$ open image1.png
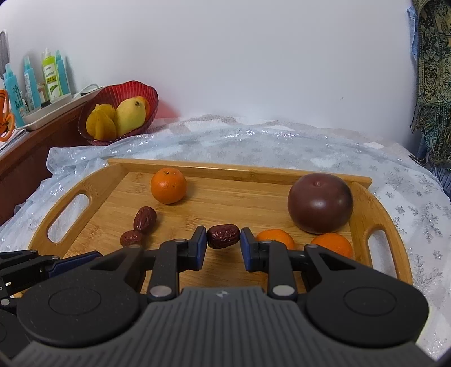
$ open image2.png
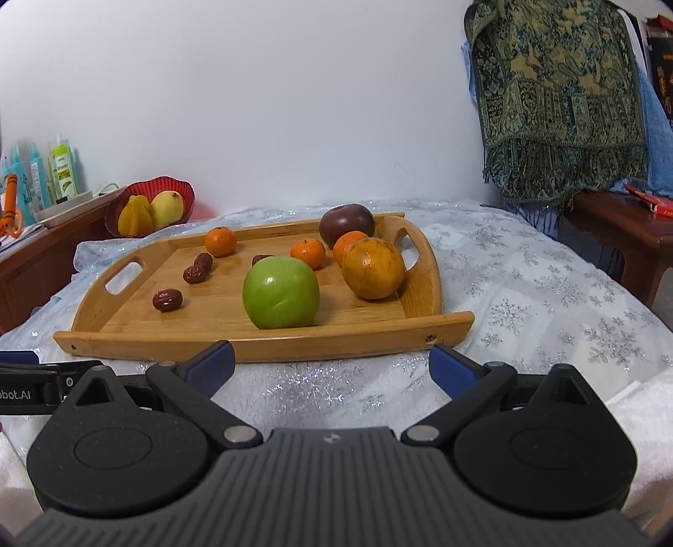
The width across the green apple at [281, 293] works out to 5.7 cm.
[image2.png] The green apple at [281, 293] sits 21.1 cm from the camera.
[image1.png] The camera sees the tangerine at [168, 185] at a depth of 22.2 cm.
